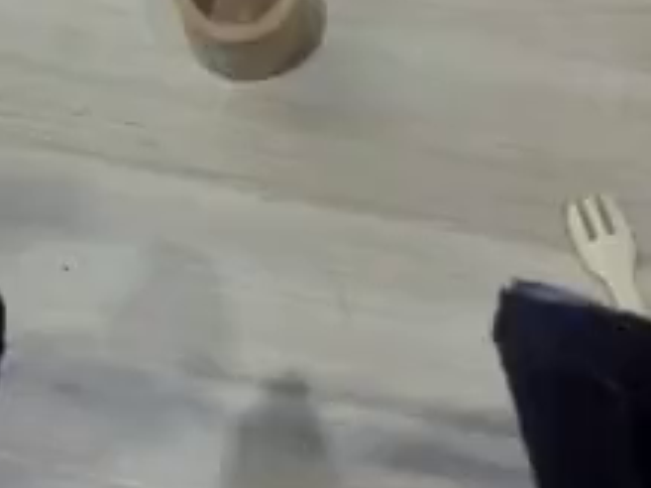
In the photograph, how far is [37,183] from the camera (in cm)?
51.5

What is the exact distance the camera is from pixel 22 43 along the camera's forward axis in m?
0.52

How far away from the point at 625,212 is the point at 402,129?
110 millimetres

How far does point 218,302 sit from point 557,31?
0.21 metres

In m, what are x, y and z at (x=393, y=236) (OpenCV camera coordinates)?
(0.031, -0.004, 0.513)

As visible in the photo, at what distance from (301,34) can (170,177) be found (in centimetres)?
9.2

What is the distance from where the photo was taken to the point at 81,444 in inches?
19.63

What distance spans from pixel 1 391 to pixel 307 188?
17.3 centimetres

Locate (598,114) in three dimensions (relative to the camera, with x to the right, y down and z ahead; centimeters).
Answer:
(12.8, -6.1, 52.3)

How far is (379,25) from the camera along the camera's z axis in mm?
528

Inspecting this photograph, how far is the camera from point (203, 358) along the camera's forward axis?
0.50 meters

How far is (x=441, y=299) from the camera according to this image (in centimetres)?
50.9

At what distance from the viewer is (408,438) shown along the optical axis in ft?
1.64

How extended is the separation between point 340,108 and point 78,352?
0.556ft

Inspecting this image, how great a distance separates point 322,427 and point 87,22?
0.23 m

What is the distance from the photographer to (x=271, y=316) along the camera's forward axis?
507 millimetres

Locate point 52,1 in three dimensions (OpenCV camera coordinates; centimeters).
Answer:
(-13.5, -12.0, 52.8)

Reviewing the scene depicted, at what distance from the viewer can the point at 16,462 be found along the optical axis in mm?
497
